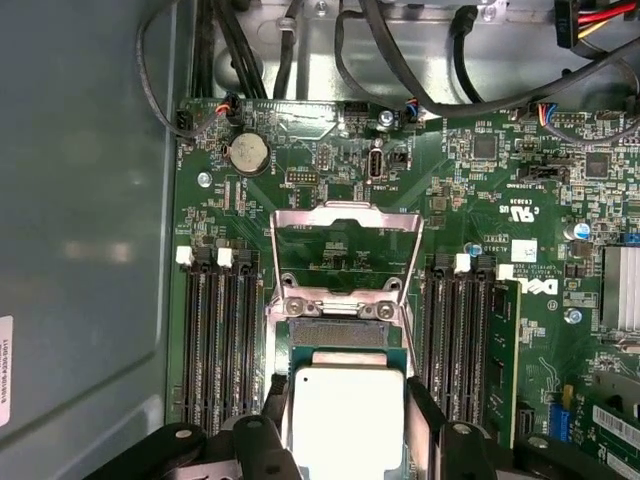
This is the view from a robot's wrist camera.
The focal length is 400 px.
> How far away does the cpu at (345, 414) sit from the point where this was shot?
about 5.7 inches
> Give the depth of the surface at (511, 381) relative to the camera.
about 6.9 inches
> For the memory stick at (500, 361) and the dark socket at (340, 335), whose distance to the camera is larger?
the memory stick
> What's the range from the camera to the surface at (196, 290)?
about 8.1 inches
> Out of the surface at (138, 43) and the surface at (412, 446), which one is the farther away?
the surface at (138, 43)
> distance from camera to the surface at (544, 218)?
about 8.1 inches
